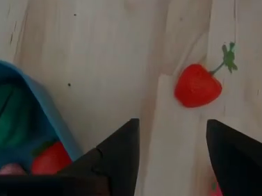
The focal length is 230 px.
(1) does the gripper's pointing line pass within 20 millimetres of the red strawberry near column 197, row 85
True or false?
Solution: false
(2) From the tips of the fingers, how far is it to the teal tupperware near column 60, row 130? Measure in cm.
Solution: around 10.2 centimetres
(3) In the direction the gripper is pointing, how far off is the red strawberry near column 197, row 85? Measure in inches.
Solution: around 3.8 inches
